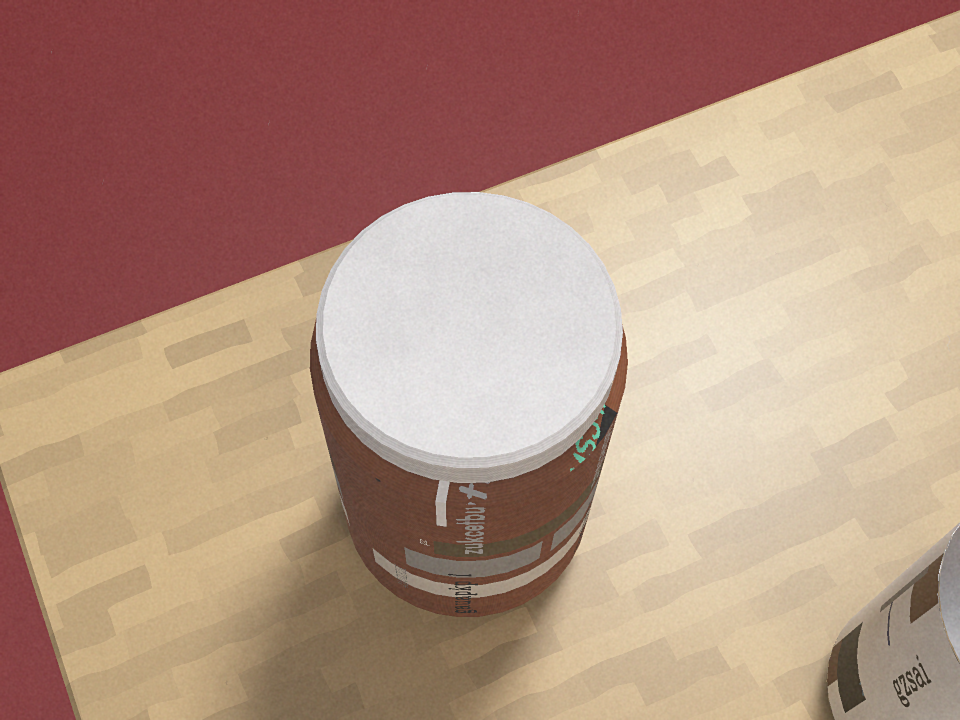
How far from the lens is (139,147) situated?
151.0 centimetres

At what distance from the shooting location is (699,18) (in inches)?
62.84

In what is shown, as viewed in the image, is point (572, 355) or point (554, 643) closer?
point (572, 355)

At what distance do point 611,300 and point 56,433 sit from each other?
23.6 centimetres

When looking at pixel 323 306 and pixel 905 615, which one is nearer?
pixel 323 306

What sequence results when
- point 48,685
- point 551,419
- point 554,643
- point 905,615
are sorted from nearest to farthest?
point 551,419
point 905,615
point 554,643
point 48,685

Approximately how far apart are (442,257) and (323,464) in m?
0.153

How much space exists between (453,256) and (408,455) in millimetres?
55

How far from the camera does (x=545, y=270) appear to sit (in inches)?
13.51

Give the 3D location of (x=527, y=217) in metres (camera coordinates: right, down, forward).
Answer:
(0.012, -0.037, 0.350)

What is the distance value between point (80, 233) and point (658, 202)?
3.519 feet

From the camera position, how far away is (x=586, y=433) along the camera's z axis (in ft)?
1.123

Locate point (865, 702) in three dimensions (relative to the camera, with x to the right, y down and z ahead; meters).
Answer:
(0.117, 0.104, 0.403)

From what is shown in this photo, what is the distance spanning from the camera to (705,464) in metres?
0.477

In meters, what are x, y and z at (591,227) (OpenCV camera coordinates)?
(0.043, -0.051, 0.517)

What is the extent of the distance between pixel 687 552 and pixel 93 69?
1276 mm

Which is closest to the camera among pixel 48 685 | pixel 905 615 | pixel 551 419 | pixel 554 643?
pixel 551 419

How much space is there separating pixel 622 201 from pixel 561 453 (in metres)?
0.208

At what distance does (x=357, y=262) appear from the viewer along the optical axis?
0.343 m

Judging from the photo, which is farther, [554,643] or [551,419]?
[554,643]

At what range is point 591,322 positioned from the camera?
1.106 feet

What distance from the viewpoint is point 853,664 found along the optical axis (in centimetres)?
41.1

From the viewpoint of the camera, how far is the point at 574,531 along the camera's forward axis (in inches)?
16.28
